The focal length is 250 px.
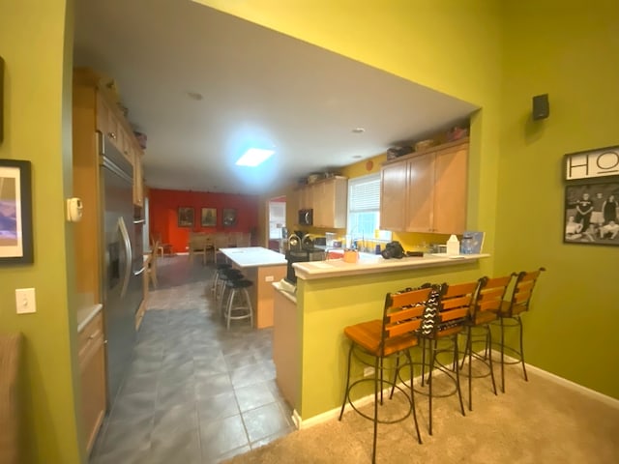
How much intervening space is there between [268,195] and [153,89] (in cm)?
717

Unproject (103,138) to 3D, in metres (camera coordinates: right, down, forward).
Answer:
(-1.38, -0.63, 1.69)

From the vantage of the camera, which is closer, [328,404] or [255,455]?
[255,455]

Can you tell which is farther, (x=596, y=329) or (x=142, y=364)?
(x=142, y=364)

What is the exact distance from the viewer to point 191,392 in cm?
210

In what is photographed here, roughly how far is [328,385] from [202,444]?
0.88m

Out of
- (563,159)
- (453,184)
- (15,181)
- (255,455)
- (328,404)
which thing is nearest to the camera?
(15,181)

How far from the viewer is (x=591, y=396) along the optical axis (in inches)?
80.9

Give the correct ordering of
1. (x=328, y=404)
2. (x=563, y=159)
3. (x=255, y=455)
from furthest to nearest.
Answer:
(x=563, y=159) → (x=328, y=404) → (x=255, y=455)

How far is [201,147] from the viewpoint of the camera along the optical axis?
3.77 m

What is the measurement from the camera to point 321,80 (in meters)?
1.95

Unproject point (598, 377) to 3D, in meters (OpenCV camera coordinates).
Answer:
(2.34, 1.18, 2.04)

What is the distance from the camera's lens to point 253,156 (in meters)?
4.21

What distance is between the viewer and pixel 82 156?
161 cm

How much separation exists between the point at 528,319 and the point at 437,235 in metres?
1.27

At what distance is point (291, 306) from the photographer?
195 cm

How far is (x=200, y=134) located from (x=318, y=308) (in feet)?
8.89

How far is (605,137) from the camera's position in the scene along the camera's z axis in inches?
76.9

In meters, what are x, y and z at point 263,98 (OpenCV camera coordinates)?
(-0.41, -1.19, 2.23)

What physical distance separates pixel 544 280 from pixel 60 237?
354cm

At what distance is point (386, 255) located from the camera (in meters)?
2.14

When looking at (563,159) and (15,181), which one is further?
(563,159)

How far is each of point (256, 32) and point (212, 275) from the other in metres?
5.86
